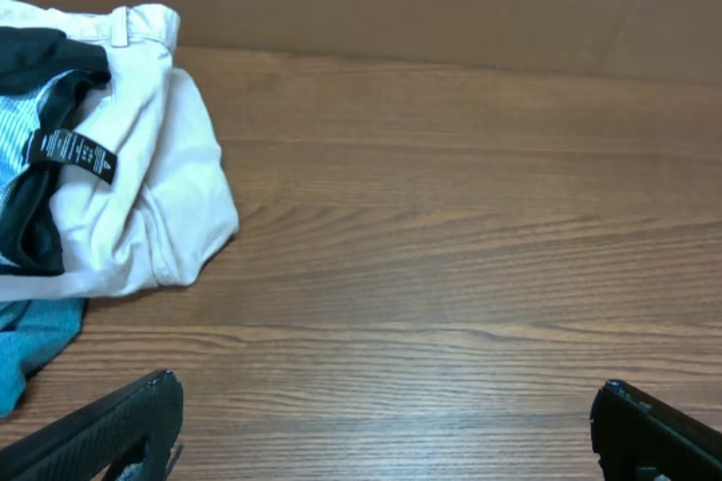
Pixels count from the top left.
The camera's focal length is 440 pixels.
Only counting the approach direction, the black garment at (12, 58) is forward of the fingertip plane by 10.2 inches.
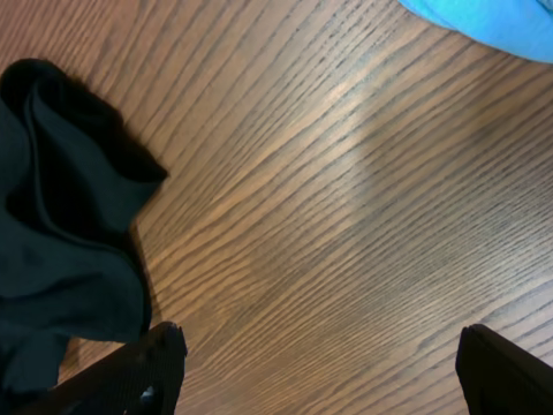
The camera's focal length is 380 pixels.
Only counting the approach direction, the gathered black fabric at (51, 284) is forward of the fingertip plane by 6.6 inches.
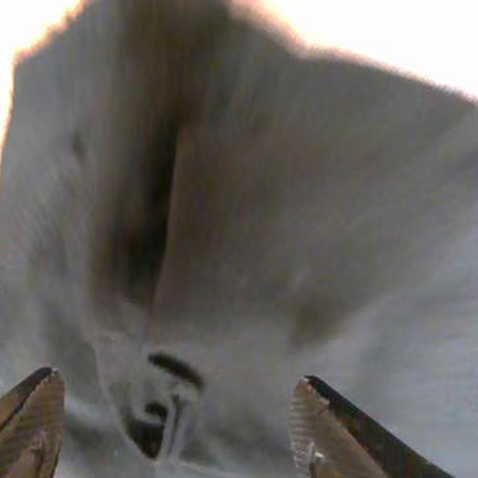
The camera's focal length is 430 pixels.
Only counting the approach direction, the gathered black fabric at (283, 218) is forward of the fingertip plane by 1.9 inches.
